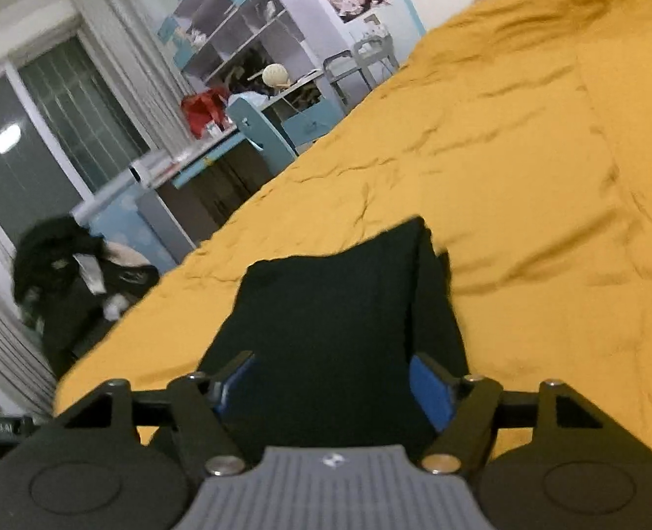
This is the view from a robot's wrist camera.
Find out if the bedspread at (560, 187) is farther than 20 inches from the camera
Answer yes or no. Answer: no
From the blue chair at (261, 128), how far is the bedspread at (560, 187)? Write numbers in words. Answer: forty-four inches
Say the depth of the spot at pixel (69, 57). Write numbers in words. Answer: eighty-one inches
Any idea how far the spot at pixel (456, 310) is from the spot at pixel (274, 34)? Write numbers in words. Answer: eighty-eight inches
Give me the range from the camera to the blue chair at (261, 128). Write numbers in words. Answer: forty-nine inches
Guess how far the spot at pixel (397, 357) is from the lens. Write numbers in words. Answer: nine inches
Guess how far the spot at pixel (25, 254) is from the lens. Write numbers in words. Answer: sixty-one inches
